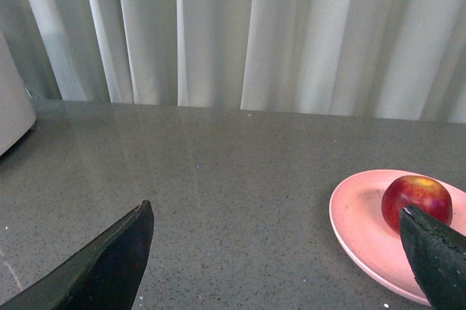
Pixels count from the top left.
Question: How far forward until the jaws are level with the plate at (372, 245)?
1. 81.0 centimeters
2. 19.5 centimeters
3. 39.7 centimeters
Answer: 2

Question: Based on the wrist camera image, which vertical direction must the end effector shift to point directly at the plate?
1. down
2. up
Answer: 1

Question: How far is it, along the gripper's heading, from the fingertips to the apple?
1. 33.8 centimeters
2. 21.5 centimeters
Answer: 2

Question: left or right for the plate
1. right
2. left
Answer: 1

Question: To grab the apple, do I steer left or right?
1. left
2. right
Answer: 2

